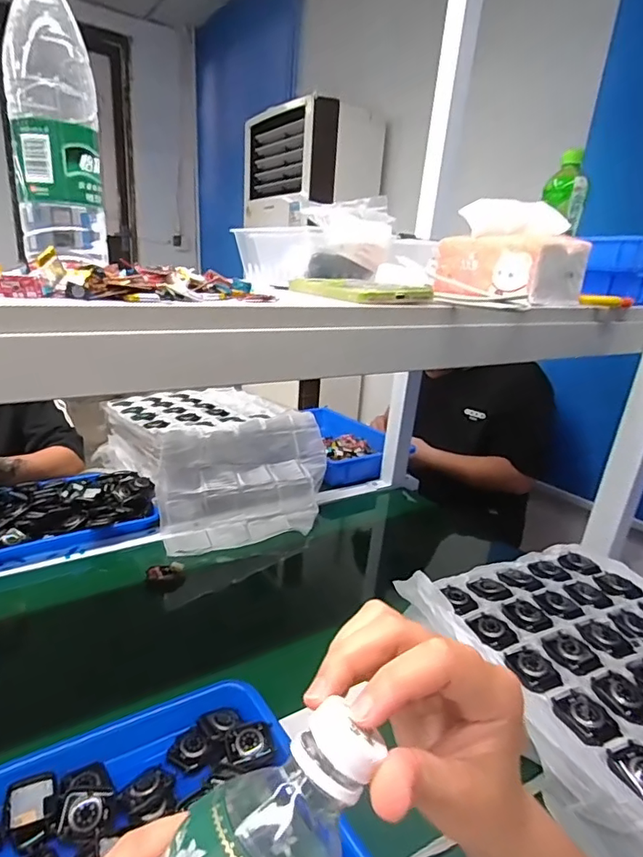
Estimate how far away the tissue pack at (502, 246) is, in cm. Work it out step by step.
Edges: (435, 254), (590, 254)
True size ~ 16.7 cm
Apparent size = 590 - 435 = 155 px
Focal length ~ 500 px
Distance from the camera = focal length * true size / apparent size = 500 * 16.7 / 155 = 53.9 cm
